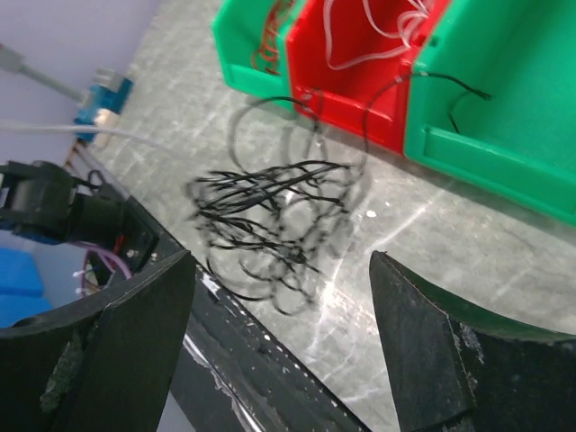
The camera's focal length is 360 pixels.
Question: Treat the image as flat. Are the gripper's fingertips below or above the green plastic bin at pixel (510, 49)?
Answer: Below.

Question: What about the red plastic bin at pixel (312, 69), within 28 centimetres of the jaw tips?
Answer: Yes.

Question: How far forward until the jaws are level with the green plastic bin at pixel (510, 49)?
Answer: About 17.5 centimetres.

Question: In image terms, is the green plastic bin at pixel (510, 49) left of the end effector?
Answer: No.

